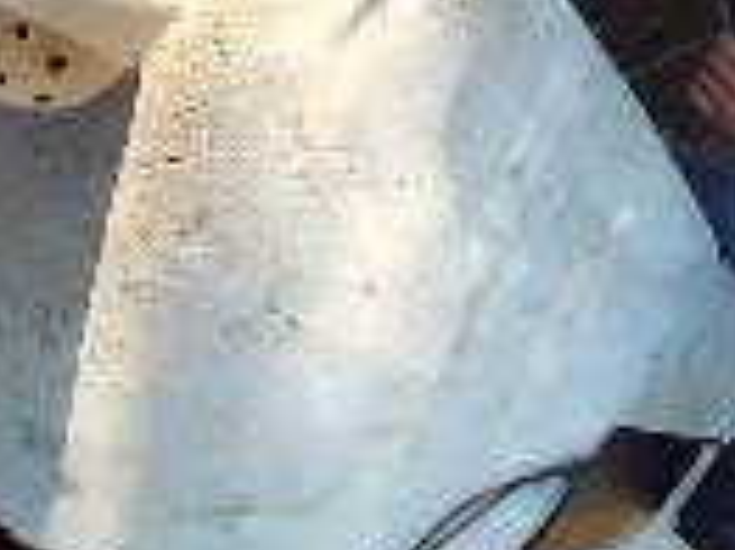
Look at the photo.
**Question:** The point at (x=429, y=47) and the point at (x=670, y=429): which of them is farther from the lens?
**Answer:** The point at (x=670, y=429).

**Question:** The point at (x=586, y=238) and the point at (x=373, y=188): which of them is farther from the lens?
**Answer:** The point at (x=586, y=238).

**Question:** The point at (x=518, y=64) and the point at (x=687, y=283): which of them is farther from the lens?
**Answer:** The point at (x=687, y=283).

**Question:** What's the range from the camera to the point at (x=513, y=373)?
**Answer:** 352 millimetres.

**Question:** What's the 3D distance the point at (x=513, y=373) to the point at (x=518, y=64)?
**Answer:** 255 millimetres.

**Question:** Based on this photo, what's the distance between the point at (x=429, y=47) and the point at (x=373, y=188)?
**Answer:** 95 millimetres.

